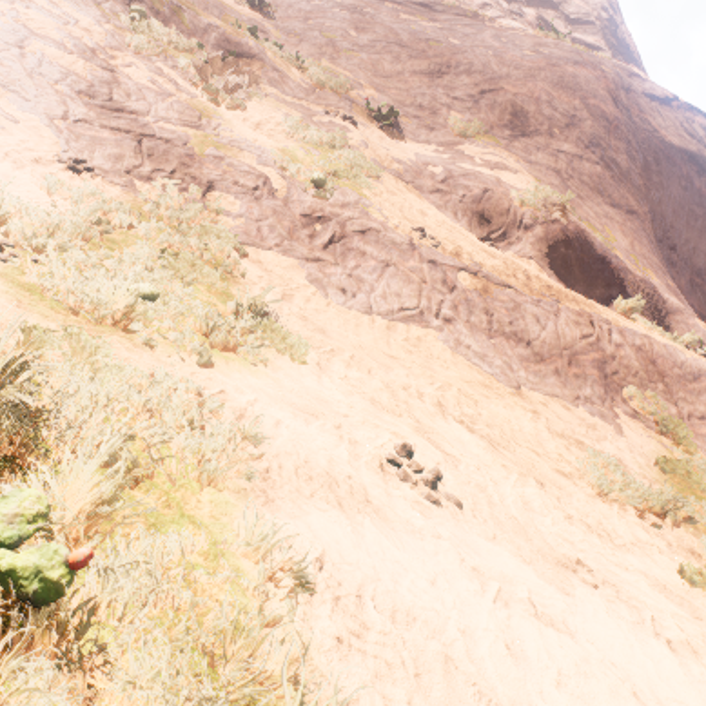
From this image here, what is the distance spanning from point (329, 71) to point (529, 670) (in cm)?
1322

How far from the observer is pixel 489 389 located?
7121 millimetres

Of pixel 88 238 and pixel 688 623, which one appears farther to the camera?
pixel 88 238

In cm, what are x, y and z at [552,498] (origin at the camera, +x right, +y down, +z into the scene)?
(168, 120, 530)

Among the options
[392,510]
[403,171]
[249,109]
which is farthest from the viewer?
[403,171]

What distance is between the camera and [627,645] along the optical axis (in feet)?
11.8

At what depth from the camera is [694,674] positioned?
12.3ft

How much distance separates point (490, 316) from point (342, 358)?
3279 millimetres

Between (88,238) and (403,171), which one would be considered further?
(403,171)

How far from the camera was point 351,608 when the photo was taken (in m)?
2.58

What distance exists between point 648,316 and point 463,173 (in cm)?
493

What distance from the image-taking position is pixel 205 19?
11199 millimetres

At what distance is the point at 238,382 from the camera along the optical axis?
414 cm

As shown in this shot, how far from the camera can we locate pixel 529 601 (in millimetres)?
3421

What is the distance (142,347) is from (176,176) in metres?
4.09

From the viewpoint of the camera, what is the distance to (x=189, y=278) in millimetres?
5259

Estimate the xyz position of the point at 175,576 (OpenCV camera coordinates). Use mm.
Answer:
(-664, 809, 2198)

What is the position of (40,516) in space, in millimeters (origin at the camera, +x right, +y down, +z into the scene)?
(-981, 502, 1810)

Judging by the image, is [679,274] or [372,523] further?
[679,274]

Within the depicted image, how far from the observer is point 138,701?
1680 millimetres

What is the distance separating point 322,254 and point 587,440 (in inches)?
154

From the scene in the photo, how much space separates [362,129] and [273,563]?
10456mm

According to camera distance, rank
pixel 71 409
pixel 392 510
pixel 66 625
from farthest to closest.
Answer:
pixel 392 510
pixel 71 409
pixel 66 625
